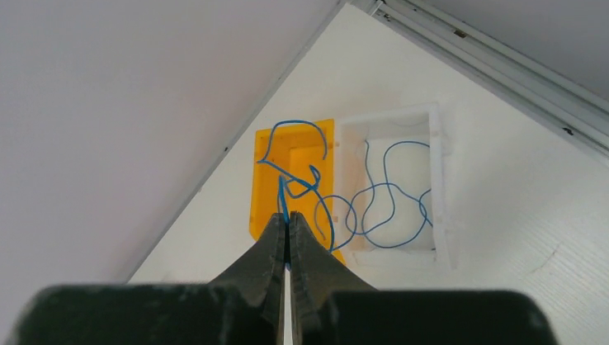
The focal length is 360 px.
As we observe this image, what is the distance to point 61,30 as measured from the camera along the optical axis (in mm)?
366

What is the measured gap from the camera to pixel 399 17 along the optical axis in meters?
0.53

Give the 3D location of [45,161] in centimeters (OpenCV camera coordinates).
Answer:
(-33.8, -1.5, 44.9)

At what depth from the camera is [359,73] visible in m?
0.52

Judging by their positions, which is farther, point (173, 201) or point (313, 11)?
point (173, 201)

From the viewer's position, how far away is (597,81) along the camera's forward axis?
38.7cm

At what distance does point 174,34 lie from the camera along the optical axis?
444mm

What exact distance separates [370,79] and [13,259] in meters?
0.60

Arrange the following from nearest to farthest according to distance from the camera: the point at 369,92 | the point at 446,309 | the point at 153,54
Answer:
the point at 446,309, the point at 153,54, the point at 369,92

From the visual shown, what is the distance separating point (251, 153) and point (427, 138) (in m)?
0.28

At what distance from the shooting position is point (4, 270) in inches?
20.52

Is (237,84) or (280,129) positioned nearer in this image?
(280,129)

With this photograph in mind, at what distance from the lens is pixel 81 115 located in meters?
0.44

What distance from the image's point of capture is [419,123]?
0.43 meters

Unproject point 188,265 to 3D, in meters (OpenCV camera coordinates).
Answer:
(-0.206, 0.165, 0.622)

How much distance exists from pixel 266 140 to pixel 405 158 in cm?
18.6

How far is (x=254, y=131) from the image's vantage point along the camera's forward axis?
0.60 m

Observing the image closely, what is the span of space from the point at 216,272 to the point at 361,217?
271 mm

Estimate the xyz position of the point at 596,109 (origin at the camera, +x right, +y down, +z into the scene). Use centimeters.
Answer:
(31.5, -6.8, 39.4)

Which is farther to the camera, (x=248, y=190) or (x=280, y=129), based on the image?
(x=248, y=190)

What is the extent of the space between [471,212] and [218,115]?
0.40 m

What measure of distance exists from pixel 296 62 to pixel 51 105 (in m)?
0.35

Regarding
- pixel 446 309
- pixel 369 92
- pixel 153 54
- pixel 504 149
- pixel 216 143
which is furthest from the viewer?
pixel 216 143
